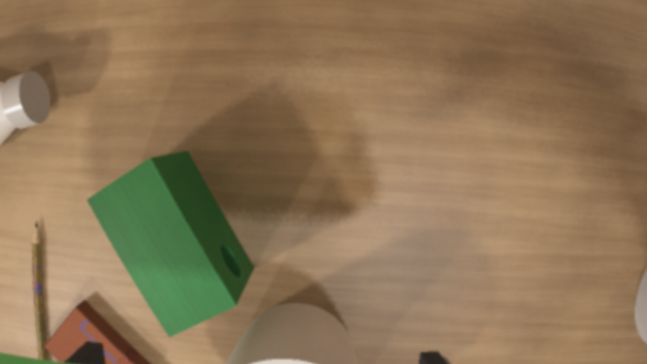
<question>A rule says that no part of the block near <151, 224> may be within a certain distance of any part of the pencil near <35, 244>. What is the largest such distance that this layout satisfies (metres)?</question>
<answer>0.074</answer>
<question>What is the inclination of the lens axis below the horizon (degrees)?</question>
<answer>83</answer>
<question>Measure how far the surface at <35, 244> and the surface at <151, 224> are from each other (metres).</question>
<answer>0.118</answer>
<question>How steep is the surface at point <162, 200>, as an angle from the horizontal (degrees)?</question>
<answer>1</answer>
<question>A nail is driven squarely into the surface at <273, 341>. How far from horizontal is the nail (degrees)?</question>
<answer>2</answer>
